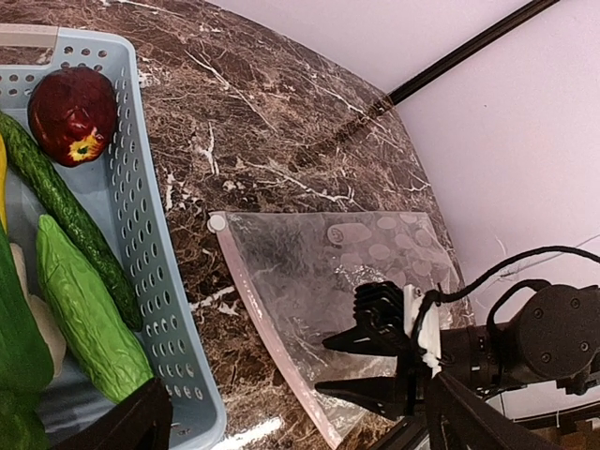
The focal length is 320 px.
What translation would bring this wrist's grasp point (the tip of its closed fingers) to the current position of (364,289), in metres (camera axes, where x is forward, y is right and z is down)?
(0.112, 0.045, -0.013)

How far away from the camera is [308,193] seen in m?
0.419

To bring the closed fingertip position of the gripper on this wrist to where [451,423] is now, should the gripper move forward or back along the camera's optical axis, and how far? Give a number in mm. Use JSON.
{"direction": "back", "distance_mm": 18}

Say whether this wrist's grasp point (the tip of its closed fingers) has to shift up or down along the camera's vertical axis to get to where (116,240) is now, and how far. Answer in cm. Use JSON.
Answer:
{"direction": "up", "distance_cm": 4.3}

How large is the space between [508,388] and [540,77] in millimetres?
806

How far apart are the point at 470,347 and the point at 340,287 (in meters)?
0.194

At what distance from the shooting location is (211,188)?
31.6 cm

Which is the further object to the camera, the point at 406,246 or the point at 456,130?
the point at 456,130

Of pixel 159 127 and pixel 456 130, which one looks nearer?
pixel 159 127

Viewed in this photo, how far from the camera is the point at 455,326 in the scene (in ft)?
1.899

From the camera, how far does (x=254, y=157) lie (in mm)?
376

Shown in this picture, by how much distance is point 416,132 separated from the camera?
876mm

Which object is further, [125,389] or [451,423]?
[125,389]

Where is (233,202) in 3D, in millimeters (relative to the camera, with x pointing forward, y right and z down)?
(329, -60, -24)

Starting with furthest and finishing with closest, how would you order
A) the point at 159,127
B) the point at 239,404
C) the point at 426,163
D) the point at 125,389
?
the point at 426,163, the point at 159,127, the point at 239,404, the point at 125,389

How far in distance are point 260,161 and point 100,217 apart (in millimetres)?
205

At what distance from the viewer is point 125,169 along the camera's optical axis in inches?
8.12

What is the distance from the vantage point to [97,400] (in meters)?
0.172

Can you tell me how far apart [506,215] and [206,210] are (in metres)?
0.730

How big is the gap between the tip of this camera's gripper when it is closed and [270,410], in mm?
205

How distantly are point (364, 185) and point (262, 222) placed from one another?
24.7 centimetres

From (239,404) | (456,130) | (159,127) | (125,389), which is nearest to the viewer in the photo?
(125,389)

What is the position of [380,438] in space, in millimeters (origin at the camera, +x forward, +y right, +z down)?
(330, 109, 264)

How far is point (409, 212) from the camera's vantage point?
1.971 ft

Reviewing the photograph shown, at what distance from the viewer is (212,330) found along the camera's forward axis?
0.851 ft

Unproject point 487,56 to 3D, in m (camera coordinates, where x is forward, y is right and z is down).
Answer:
(0.702, 0.547, -0.476)

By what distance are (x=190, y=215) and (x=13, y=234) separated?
0.525 ft
